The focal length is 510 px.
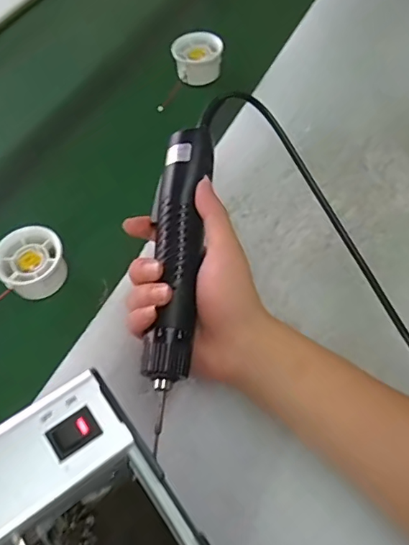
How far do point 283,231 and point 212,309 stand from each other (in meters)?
0.135

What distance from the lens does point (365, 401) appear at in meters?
0.337

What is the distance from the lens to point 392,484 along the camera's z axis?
1.071 ft

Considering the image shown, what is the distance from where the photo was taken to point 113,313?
1.360 feet

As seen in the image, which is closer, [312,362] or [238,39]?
[312,362]

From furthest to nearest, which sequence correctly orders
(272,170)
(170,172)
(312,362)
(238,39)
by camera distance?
1. (238,39)
2. (272,170)
3. (170,172)
4. (312,362)

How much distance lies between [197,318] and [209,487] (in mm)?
115

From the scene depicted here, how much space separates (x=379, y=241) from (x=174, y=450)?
0.804 ft

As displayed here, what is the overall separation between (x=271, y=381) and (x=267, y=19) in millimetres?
1024

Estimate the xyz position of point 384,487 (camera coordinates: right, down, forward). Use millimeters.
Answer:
(113, 135, 328)

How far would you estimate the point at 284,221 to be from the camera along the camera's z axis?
0.458 meters

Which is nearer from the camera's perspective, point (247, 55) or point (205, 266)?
point (205, 266)

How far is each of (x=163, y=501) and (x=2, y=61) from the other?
57.2cm

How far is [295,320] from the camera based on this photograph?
1.387 feet

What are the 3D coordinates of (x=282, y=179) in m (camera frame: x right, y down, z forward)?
(0.075, -0.090, 0.489)

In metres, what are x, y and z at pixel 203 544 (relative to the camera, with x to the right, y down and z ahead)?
(-0.001, 0.111, 0.210)

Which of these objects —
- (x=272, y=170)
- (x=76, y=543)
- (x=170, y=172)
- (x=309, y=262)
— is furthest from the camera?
(x=272, y=170)

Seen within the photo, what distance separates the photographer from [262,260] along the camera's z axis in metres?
0.442

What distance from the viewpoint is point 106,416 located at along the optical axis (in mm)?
227

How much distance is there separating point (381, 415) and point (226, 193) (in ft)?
0.794

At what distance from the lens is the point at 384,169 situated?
0.499 metres

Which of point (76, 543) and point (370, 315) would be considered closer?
point (76, 543)

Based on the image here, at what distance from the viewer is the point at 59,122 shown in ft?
2.102
